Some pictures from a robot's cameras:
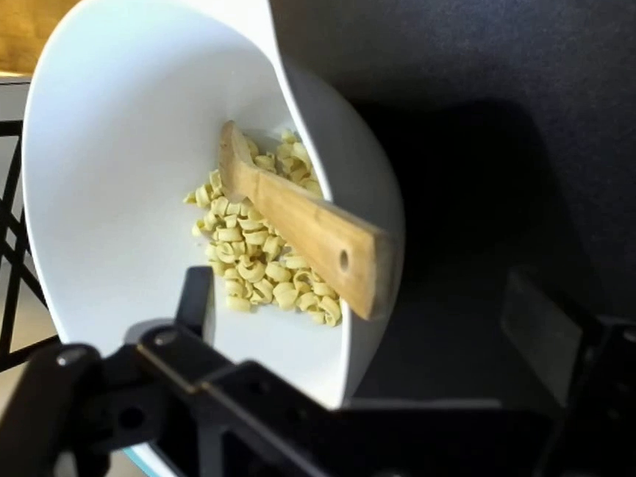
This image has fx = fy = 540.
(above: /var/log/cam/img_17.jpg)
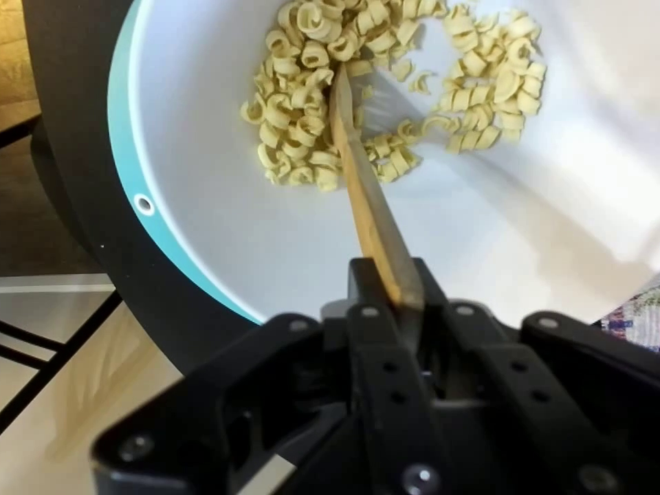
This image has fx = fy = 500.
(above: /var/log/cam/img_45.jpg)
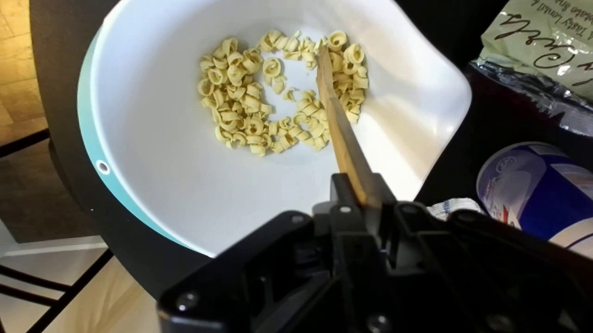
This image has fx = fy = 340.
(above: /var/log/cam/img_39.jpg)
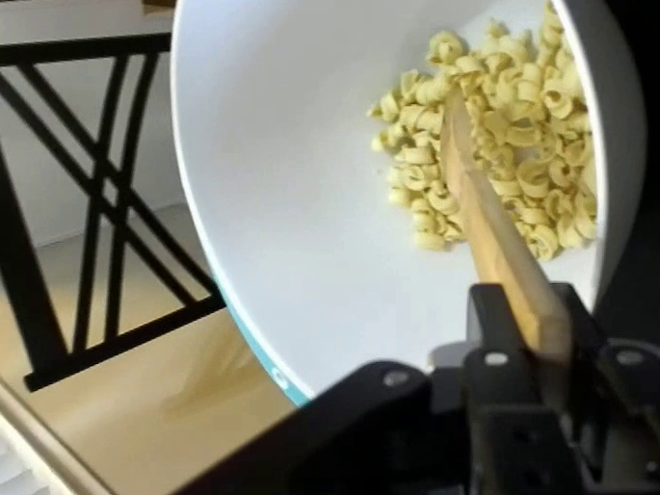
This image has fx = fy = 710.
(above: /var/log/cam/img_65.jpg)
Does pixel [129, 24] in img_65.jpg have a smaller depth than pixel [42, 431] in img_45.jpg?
No
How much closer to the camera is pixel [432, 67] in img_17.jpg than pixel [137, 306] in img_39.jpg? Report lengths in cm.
85.2 centimetres
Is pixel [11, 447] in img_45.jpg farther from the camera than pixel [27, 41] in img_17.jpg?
No
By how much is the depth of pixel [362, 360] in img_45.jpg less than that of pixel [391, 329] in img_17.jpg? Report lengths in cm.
30.1 centimetres
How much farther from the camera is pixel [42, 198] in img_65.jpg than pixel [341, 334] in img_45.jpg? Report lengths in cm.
172.8 centimetres
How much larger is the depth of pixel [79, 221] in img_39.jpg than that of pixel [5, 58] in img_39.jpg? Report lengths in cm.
Approximately 32.9 centimetres
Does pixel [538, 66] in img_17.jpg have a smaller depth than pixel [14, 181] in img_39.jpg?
Yes
